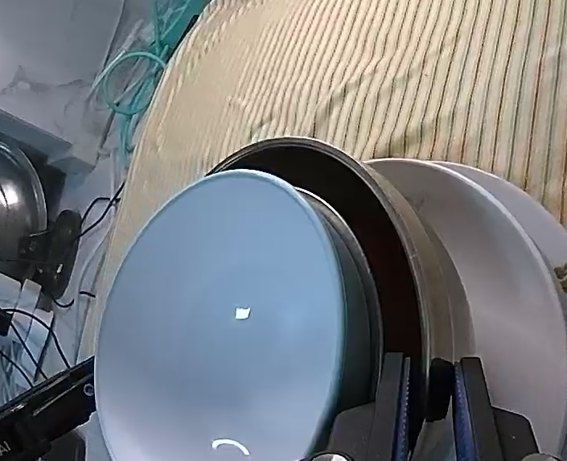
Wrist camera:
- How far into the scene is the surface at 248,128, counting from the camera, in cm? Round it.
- around 39 cm
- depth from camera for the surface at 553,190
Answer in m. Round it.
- around 0.20 m
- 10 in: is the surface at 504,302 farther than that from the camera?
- no
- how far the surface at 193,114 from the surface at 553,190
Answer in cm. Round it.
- around 35 cm
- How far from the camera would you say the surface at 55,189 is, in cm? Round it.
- around 83 cm
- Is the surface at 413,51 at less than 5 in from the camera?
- no
